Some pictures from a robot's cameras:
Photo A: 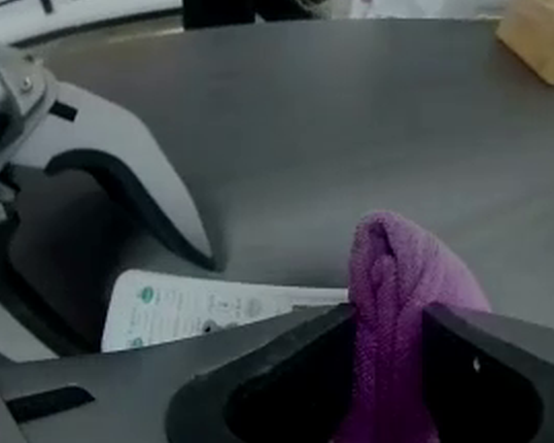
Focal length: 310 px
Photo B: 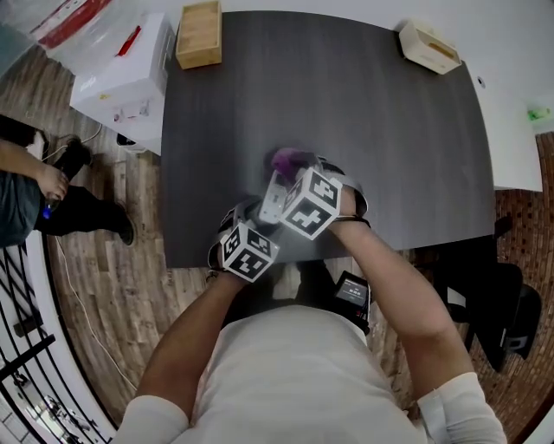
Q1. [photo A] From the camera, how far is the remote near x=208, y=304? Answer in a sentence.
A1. The remote near x=208, y=304 is at a depth of 16.5 cm.

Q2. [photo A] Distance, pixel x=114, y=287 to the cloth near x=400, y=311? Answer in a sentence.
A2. The real-world distance between pixel x=114, y=287 and the cloth near x=400, y=311 is approximately 16.0 cm.

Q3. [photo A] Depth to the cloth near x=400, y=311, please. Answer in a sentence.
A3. Measured from the camera, the cloth near x=400, y=311 is 10.7 cm away.

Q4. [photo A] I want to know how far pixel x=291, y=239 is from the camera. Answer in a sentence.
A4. Relative to the camera, pixel x=291, y=239 sits at a depth of 19.6 cm.

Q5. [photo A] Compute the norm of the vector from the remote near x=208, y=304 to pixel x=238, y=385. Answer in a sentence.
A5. distance from the remote near x=208, y=304 to pixel x=238, y=385 is roughly 9.9 cm

